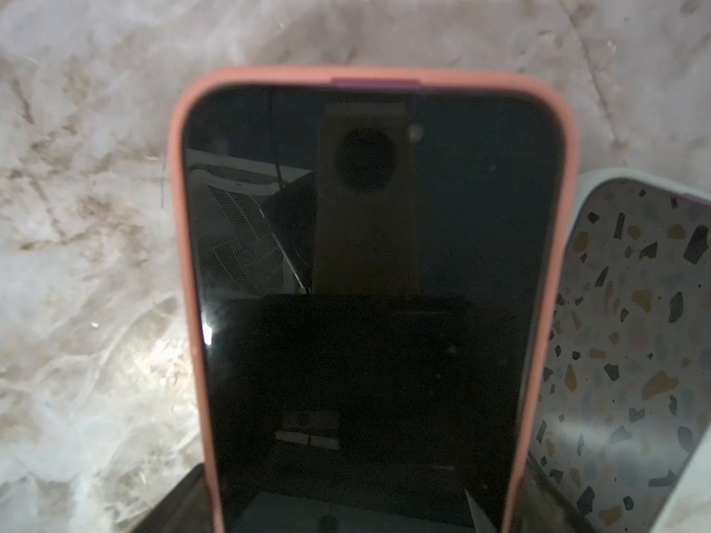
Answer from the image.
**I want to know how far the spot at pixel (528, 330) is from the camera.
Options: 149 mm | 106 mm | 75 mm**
75 mm

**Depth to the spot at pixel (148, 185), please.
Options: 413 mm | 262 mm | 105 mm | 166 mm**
105 mm

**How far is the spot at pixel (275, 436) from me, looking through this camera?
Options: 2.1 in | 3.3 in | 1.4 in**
3.3 in

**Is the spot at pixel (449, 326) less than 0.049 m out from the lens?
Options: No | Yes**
No

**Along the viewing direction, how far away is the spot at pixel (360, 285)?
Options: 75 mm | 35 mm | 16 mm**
75 mm

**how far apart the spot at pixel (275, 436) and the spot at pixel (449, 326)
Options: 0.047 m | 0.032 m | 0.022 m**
0.047 m

